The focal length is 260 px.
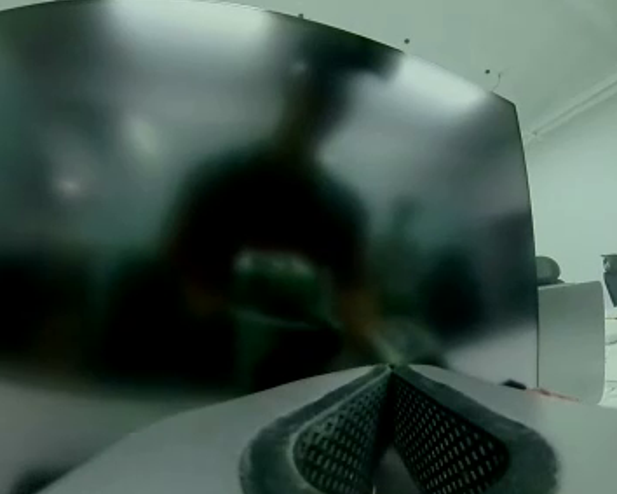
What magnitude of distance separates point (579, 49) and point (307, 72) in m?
3.579

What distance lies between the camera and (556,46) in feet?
4.857

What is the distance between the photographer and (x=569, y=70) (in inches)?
65.55

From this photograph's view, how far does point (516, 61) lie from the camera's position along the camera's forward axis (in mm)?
1875

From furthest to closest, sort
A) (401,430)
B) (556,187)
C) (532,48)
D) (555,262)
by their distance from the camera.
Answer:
1. (556,187)
2. (532,48)
3. (555,262)
4. (401,430)

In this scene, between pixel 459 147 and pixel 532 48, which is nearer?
pixel 459 147

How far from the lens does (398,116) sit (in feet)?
0.571

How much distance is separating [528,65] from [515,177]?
11.020ft

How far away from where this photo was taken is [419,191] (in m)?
0.175

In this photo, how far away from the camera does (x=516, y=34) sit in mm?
1569

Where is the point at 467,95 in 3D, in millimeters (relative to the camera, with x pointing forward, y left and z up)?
(183, -134, 138)

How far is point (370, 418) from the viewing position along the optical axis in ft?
0.297

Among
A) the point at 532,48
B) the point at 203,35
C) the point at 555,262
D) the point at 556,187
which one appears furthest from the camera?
the point at 556,187

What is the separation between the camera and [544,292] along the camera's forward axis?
0.898ft

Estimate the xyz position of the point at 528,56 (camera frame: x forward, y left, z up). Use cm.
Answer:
(175.1, -220.8, 209.7)

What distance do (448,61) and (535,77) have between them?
1.147 m

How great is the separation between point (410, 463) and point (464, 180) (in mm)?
191

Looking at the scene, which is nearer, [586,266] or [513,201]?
[513,201]

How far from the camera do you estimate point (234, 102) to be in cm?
16.0

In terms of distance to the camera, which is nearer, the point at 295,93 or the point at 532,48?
the point at 295,93

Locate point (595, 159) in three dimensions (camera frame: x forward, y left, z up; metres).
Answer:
(1.614, -2.932, 0.937)

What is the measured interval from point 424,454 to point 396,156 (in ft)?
0.575

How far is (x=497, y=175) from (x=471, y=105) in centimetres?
6.8
